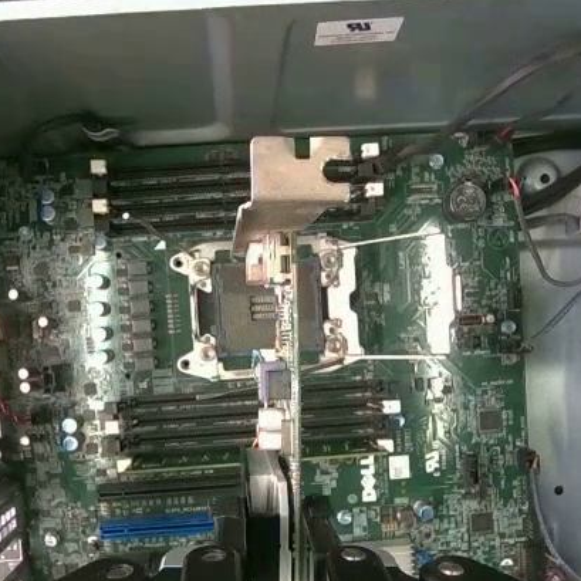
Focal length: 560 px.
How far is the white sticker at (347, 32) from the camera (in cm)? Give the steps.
Real size ≈ 3.1 cm
Opposite edges: (315, 34), (400, 29)
Size in the image = sqrt((400 - 315)^2 + (34 - 29)^2) = 85 px
Depth = focal length * real size / size in the image = 560 * 3.1 / 85 = 20.4 cm
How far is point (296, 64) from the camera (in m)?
0.225
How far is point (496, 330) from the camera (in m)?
0.314
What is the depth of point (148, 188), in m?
0.302
